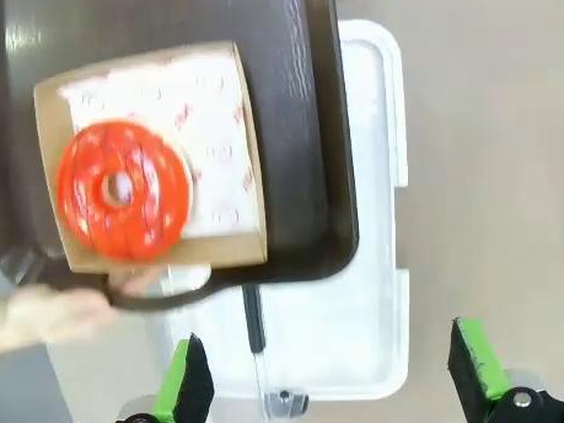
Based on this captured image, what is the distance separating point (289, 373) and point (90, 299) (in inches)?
13.32

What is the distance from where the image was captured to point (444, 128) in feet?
1.54

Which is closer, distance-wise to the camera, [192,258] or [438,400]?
[192,258]

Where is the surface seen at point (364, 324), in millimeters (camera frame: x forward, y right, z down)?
(532, 101, 139)

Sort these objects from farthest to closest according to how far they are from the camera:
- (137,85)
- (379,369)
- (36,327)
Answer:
(379,369)
(36,327)
(137,85)

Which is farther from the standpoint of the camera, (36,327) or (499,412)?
(36,327)

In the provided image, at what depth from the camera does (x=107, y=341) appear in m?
0.61

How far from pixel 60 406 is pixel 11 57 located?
205.5 cm

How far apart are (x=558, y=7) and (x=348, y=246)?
1.338 ft

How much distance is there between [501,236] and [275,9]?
0.39 m

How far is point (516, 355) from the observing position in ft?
1.72

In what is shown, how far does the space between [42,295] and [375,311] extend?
0.38 m

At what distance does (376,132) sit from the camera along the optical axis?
470 millimetres

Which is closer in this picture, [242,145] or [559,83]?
[242,145]

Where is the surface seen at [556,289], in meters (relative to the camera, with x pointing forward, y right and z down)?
(0.495, 0.353, 0.101)

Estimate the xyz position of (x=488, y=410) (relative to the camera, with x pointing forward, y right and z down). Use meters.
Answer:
(0.098, 0.052, 0.051)

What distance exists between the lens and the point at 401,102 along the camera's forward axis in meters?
0.45

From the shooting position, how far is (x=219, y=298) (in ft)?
1.79

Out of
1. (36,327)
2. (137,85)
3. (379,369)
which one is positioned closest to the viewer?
(137,85)

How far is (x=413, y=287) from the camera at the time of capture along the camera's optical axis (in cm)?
52.0

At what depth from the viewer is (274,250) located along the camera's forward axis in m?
0.30

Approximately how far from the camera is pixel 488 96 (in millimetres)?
454
